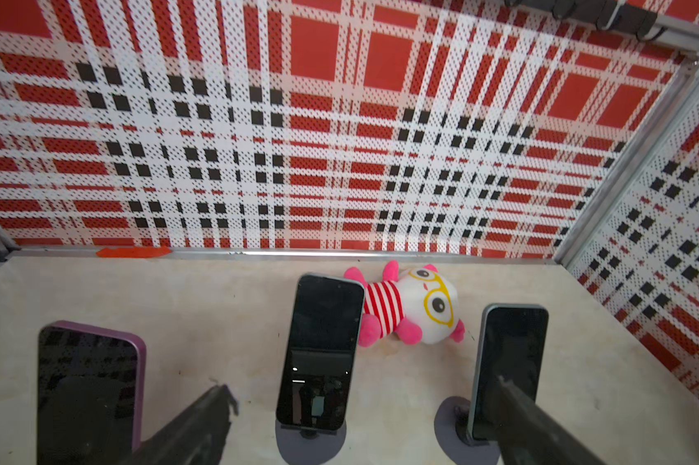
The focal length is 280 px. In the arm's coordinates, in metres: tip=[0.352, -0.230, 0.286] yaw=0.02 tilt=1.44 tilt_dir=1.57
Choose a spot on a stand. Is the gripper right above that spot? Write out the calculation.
Stand: pixel (307, 447)
Where the gripper would land: below the picture
Gap right in the picture ≈ -0.015 m
Gap up in the picture ≈ 0.094 m
Picture right, in the arm's axes = (cos(yaw), sin(yaw)) = (cos(0.02), sin(0.02)) = (1.000, 0.020)
Picture up, in the arm's axes = (-sin(yaw), cos(yaw)) = (-0.020, 1.000)
Move = gap right * picture right + gap up * picture up = -0.015 * (1.000, 0.020) + 0.094 * (-0.020, 1.000) = (-0.017, 0.094) m
Target = tip + move = (0.352, -0.230) + (-0.017, 0.094) = (0.335, -0.136) m
Distance to move = sqrt((-0.017)^2 + 0.094^2) = 0.096 m
Lined up (within 0.02 m)? 0.096 >= 0.02, so no
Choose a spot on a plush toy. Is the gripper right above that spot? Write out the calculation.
Plush toy: pixel (412, 302)
Where the gripper would land: below the picture
Gap right in the picture ≈ 0.114 m
Gap up in the picture ≈ 0.253 m
Picture right, in the arm's axes = (cos(yaw), sin(yaw)) = (cos(0.02), sin(0.02)) = (1.000, 0.020)
Picture up, in the arm's axes = (-sin(yaw), cos(yaw)) = (-0.020, 1.000)
Move = gap right * picture right + gap up * picture up = 0.114 * (1.000, 0.020) + 0.253 * (-0.020, 1.000) = (0.109, 0.255) m
Target = tip + move = (0.352, -0.230) + (0.109, 0.255) = (0.461, 0.025) m
Distance to move = sqrt(0.109^2 + 0.255^2) = 0.277 m
Lined up (within 0.02 m)? 0.277 >= 0.02, so no
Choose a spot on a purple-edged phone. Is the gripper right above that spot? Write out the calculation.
Purple-edged phone: pixel (91, 360)
Where the gripper would land: below the picture
Gap right in the picture ≈ -0.174 m
Gap up in the picture ≈ 0.072 m
Picture right, in the arm's axes = (cos(yaw), sin(yaw)) = (cos(0.02), sin(0.02)) = (1.000, 0.020)
Picture up, in the arm's axes = (-sin(yaw), cos(yaw)) = (-0.020, 1.000)
Move = gap right * picture right + gap up * picture up = -0.174 * (1.000, 0.020) + 0.072 * (-0.020, 1.000) = (-0.175, 0.069) m
Target = tip + move = (0.352, -0.230) + (-0.175, 0.069) = (0.177, -0.161) m
Distance to move = sqrt((-0.175)^2 + 0.069^2) = 0.188 m
Lined up (within 0.02 m)? 0.188 >= 0.02, so no
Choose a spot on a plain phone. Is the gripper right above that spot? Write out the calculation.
Plain phone: pixel (329, 298)
Where the gripper would land: below the picture
Gap right in the picture ≈ -0.012 m
Gap up in the picture ≈ 0.157 m
Picture right, in the arm's axes = (cos(yaw), sin(yaw)) = (cos(0.02), sin(0.02)) = (1.000, 0.020)
Picture up, in the arm's axes = (-sin(yaw), cos(yaw)) = (-0.020, 1.000)
Move = gap right * picture right + gap up * picture up = -0.012 * (1.000, 0.020) + 0.157 * (-0.020, 1.000) = (-0.015, 0.157) m
Target = tip + move = (0.352, -0.230) + (-0.015, 0.157) = (0.337, -0.073) m
Distance to move = sqrt((-0.015)^2 + 0.157^2) = 0.158 m
Lined up (within 0.02 m)? 0.158 >= 0.02, so no
